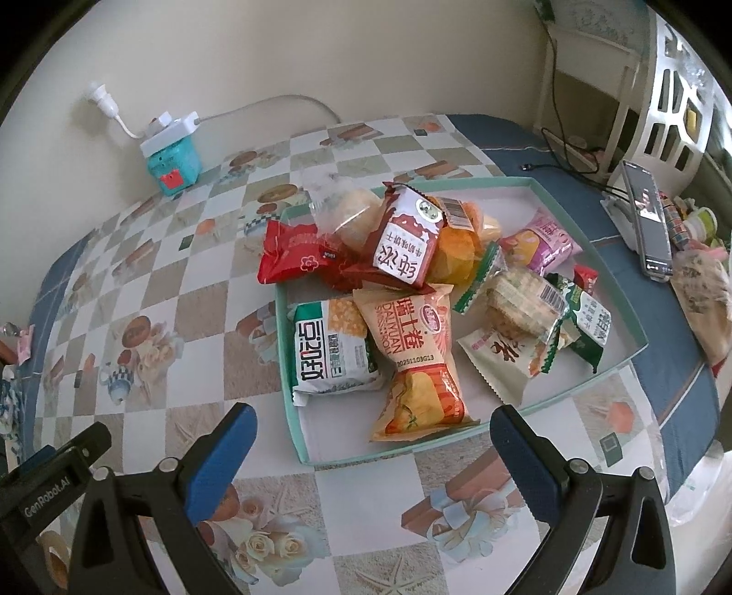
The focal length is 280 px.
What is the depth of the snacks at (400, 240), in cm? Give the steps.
True span ≈ 4.2 cm
Opposite edges: (375, 229), (433, 255)
Span in pixels = √((433 − 375)² + (255 − 229)²) = 64 px
Depth = focal length × true span / span in pixels = 280 × 4.2 / 64 = 18.4 cm
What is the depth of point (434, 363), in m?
0.153
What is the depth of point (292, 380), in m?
0.174
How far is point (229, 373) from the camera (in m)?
0.206
